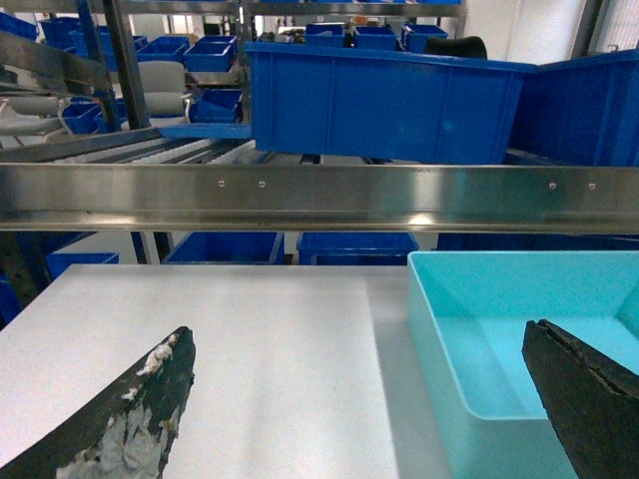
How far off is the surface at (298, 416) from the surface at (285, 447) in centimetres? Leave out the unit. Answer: 3.6
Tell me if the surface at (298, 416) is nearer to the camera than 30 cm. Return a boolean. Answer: False
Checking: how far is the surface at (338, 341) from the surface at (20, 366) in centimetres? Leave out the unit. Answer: 37.0
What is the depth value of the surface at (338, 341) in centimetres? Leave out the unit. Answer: 50.3
